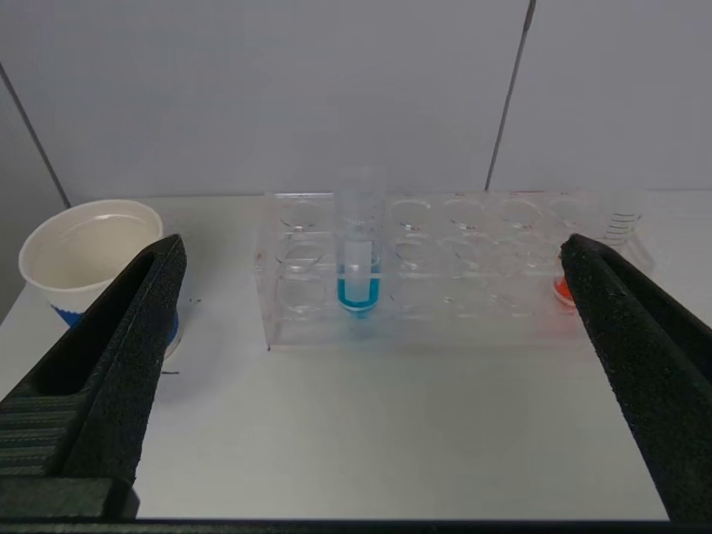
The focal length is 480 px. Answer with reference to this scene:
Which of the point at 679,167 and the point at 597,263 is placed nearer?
the point at 597,263

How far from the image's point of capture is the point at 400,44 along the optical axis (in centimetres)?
37.0

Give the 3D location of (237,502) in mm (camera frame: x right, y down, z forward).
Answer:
(-66, 132, 265)

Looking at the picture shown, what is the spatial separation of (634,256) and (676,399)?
0.390 meters

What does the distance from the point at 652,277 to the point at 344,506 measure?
0.313m

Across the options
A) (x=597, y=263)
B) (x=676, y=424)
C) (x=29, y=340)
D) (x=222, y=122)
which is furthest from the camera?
(x=222, y=122)

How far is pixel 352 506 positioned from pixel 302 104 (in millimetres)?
304

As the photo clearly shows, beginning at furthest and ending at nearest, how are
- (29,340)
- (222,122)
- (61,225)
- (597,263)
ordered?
(222,122), (29,340), (61,225), (597,263)

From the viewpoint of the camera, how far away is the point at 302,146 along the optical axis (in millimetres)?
430

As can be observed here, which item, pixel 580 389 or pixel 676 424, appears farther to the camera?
pixel 580 389

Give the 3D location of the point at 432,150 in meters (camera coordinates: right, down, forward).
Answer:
(0.069, -0.106, 0.435)

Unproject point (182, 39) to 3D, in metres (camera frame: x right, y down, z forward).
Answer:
(-0.134, -0.175, 0.358)

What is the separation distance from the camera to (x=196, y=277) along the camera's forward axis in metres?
0.396

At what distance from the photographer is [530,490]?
0.898 ft

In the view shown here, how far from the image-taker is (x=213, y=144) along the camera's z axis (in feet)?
1.397

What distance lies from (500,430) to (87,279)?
0.267 m

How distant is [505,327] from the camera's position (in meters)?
0.354

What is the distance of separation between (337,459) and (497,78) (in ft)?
1.034

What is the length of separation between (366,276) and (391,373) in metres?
0.073

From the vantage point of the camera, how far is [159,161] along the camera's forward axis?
436mm

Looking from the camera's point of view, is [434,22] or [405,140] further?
[405,140]

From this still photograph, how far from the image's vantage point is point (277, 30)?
357 millimetres

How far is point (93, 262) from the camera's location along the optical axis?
0.942 feet
